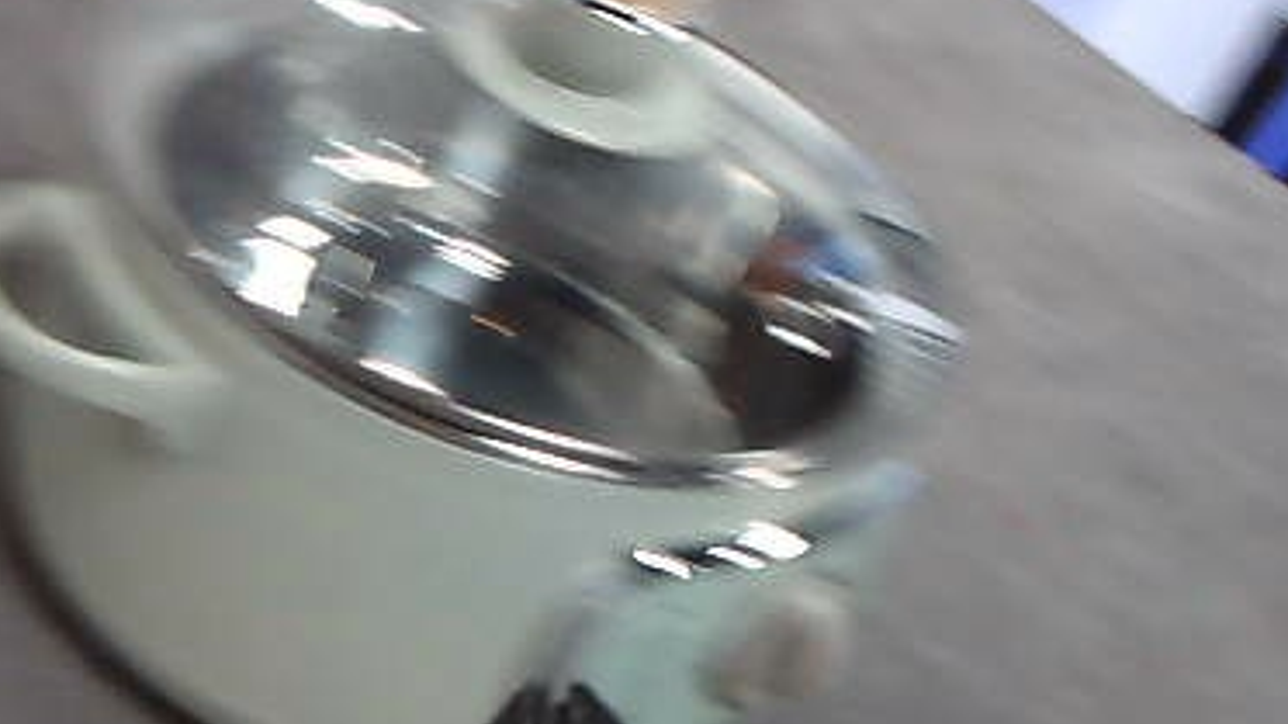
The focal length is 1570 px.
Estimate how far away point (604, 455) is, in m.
0.321
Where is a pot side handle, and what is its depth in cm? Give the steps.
Position in the image: (161, 382)
Endpoints: (6, 370), (132, 284)
Span in the image = sqrt((132 - 6)**2 + (370 - 284)**2) = 153 px
Actual span ~ 3.5 cm
Depth = focal length * actual span / span in the image = 1570 * 3.5 / 153 = 35.9 cm
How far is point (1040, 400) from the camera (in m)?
0.679
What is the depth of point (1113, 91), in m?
0.995
